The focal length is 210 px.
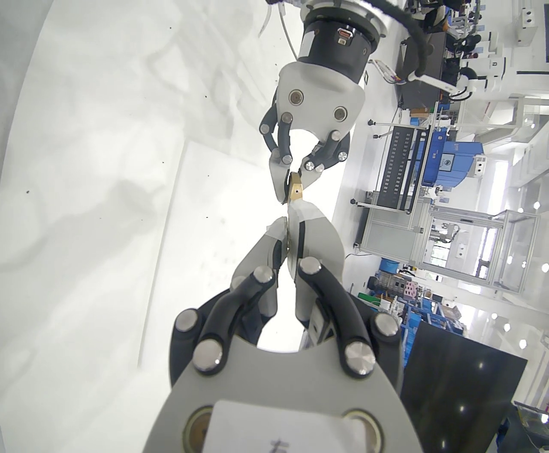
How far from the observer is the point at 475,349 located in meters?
1.635

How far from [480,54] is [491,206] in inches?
110.78

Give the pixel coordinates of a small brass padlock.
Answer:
[296,188]

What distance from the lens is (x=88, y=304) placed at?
0.617 ft

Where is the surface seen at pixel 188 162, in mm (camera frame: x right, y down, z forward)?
(-104, -65, 240)

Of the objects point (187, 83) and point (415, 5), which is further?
point (415, 5)

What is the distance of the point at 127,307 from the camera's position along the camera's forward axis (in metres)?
0.216

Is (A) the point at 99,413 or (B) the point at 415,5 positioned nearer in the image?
(A) the point at 99,413

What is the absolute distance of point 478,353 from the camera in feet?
5.316

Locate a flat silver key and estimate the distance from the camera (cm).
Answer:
(288, 243), 11.6 cm

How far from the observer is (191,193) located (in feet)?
0.812

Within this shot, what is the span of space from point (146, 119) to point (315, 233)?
21.0 centimetres

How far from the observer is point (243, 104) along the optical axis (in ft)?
0.925

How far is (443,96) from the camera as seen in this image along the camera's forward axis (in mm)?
3343

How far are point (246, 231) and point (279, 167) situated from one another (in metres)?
0.151

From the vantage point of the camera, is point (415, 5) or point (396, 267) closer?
point (415, 5)

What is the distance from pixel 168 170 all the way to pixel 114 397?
0.283 m

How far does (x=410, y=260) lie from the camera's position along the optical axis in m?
2.694

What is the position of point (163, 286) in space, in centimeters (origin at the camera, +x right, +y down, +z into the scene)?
(-13.7, 8.5, 24.2)
